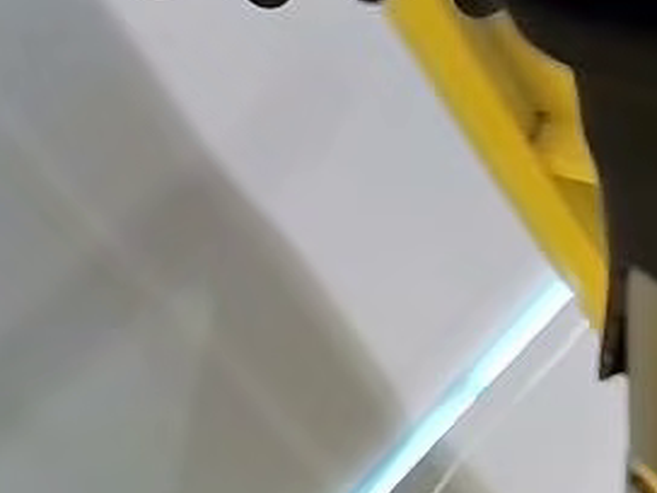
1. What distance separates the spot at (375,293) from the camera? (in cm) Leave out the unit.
91.6
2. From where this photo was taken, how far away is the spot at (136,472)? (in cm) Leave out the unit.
83.7
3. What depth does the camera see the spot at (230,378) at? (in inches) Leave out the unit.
33.9
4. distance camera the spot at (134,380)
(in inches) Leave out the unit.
31.9
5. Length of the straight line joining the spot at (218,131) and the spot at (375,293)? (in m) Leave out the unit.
0.279
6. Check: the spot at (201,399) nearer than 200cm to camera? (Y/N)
Y
